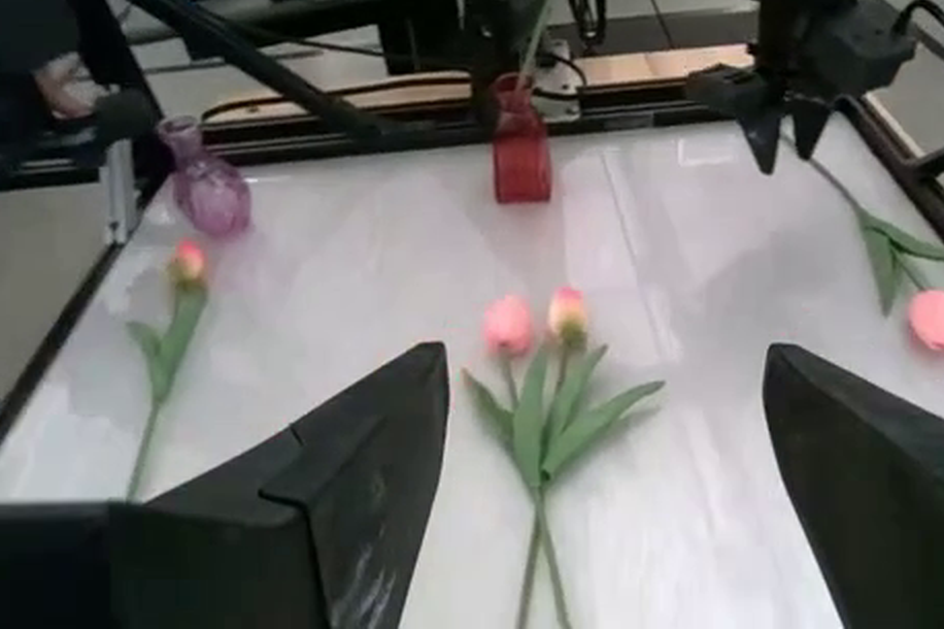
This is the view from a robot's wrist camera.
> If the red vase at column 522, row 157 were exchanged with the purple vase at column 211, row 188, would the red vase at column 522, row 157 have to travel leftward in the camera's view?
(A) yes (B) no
A
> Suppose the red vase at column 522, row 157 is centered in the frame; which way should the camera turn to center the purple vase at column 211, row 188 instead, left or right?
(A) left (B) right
A
